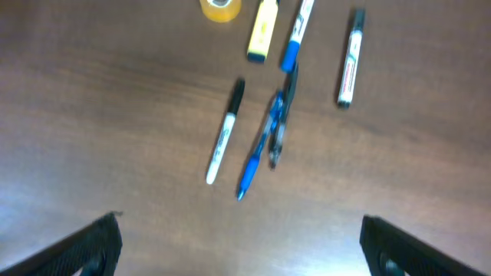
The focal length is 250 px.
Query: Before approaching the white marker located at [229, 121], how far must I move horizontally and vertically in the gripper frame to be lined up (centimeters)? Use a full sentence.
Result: In the gripper's frame, pointing the fingers straight at the white marker located at [229, 121] calls for a shift of 1.9 cm left and 3.9 cm down.
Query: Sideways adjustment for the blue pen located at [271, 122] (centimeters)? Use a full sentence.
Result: Measured left/right from the fingertips, the blue pen located at [271, 122] sits 3.4 cm right.
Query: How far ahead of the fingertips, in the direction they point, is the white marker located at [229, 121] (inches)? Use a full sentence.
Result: Depth-wise, along the approach, the white marker located at [229, 121] lies in front of the fingers by 8.5 in.
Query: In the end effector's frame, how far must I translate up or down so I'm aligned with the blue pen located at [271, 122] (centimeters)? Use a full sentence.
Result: For the arm to point straight at the blue pen located at [271, 122], its up/down shift in the end effector's frame is 4.1 cm down.
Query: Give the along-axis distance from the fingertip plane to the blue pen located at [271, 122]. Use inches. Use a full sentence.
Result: For the fingertips to be even with the blue pen located at [271, 122], the arm must advance 8.6 in.
